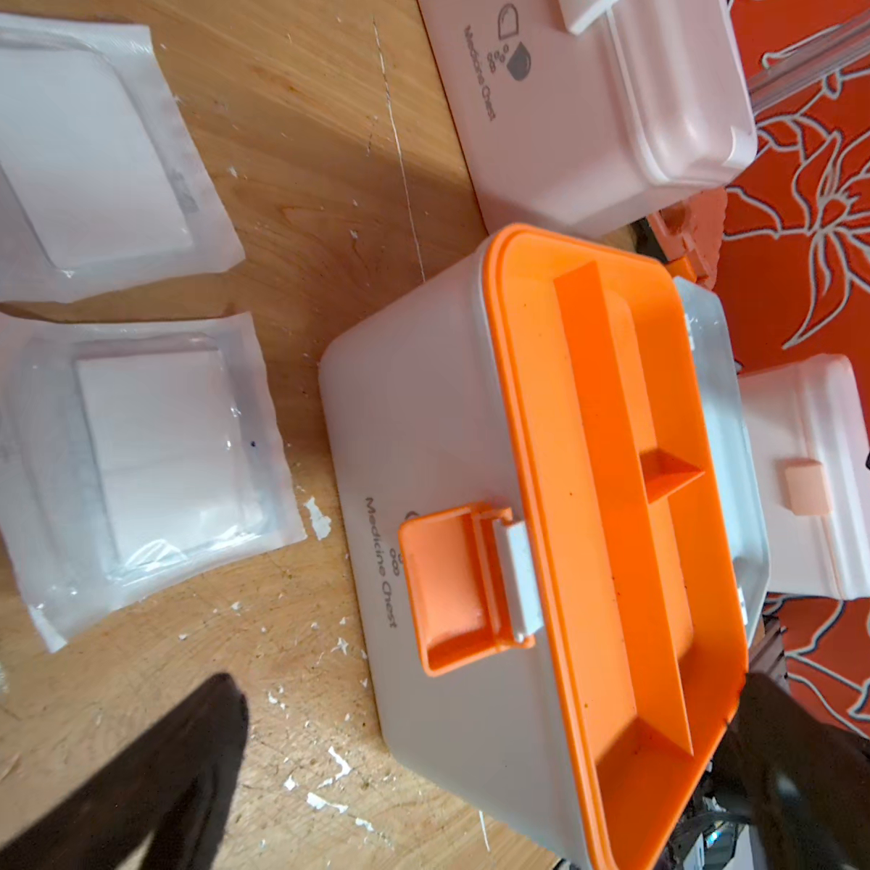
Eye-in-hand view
**Question:** gripper pushed 10 centimeters where it points... still short of the orange latch near x=453, y=569?
**Answer:** no

**Question:** How far is the orange latch near x=453, y=569 displaced sideways from the gripper fingers? [cm]
**Answer:** left: 1.3 centimeters

